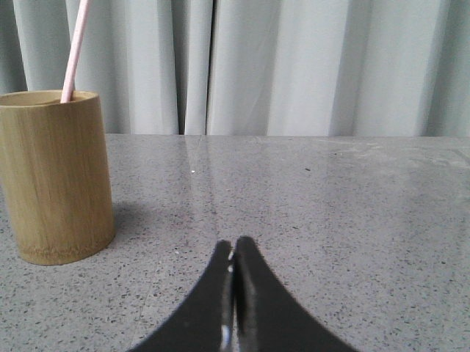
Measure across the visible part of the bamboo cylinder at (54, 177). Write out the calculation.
Physical size ≈ 14.8 cm
Opposite edges: (45, 91), (63, 263)
Apparent size = √((63 - 45)² + (263 - 91)²) = 173 px
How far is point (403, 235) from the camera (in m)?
0.34
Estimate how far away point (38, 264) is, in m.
0.29
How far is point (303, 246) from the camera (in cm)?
32.2
